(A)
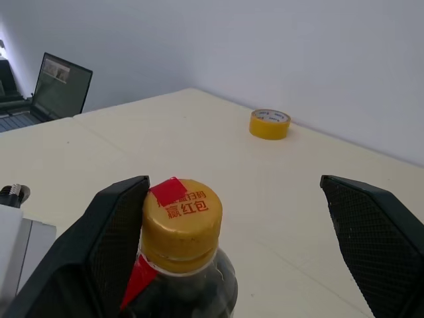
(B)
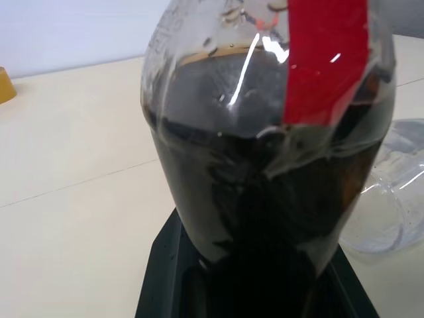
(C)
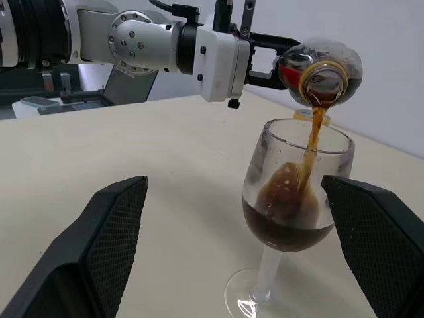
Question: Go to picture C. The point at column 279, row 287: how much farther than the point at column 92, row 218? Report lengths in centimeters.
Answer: 20.2 centimetres

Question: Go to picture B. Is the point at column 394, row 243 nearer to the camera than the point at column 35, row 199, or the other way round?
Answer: The point at column 394, row 243

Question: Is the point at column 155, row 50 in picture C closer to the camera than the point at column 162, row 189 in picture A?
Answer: No

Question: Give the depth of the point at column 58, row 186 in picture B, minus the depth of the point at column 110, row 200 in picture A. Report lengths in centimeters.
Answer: 17.0 centimetres

